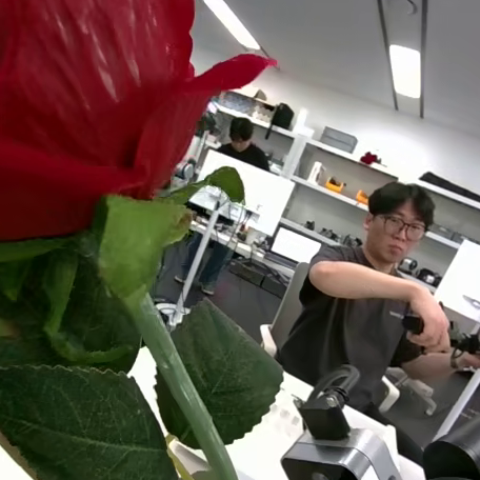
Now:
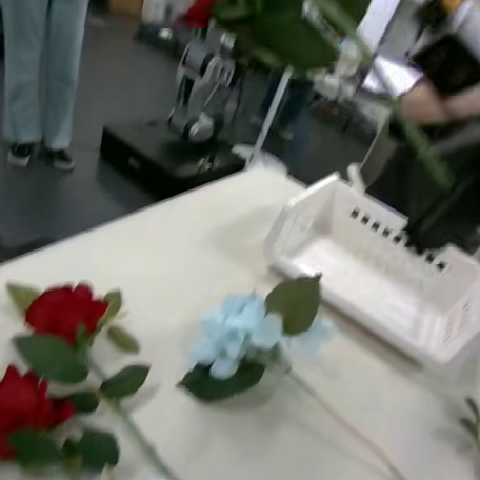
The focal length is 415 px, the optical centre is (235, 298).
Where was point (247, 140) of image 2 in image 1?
[170, 298]
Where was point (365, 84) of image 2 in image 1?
[274, 249]
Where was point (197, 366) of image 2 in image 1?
out of view
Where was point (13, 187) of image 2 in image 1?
out of view
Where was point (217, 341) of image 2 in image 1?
out of view
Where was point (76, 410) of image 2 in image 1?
out of view
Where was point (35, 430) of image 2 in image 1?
out of view
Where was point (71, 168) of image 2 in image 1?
out of view
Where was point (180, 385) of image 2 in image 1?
out of view
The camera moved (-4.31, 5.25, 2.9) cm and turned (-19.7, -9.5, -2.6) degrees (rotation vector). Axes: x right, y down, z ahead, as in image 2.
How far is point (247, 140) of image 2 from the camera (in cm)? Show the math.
Match in image 1: (170, 298)
Lens distortion: small
Without the rotation = (170, 298) rotated by (19.7, 9.5, 2.6) degrees = (242, 148)
Shift in y = 148 − 140 = 8 px, too small to triangulate
Depth by eye ≈ 311.9 cm
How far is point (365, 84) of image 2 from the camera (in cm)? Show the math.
Match in image 1: (274, 249)
Lens distortion: small
Without the rotation = (274, 249) rotated by (19.7, 9.5, 2.6) degrees = (360, 91)
Shift in y = 91 − 84 = 7 px, too small to triangulate
Depth by eye ≈ 273.0 cm
